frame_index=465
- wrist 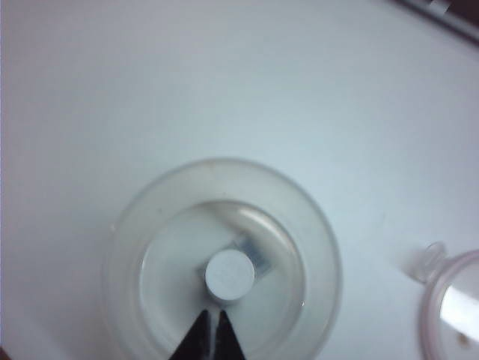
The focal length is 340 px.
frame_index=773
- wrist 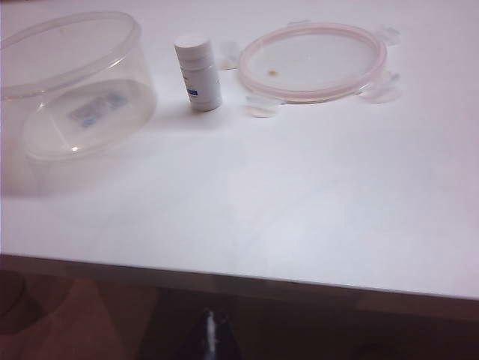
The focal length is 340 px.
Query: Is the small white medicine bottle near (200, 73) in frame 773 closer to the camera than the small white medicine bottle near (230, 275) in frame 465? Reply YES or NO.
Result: NO
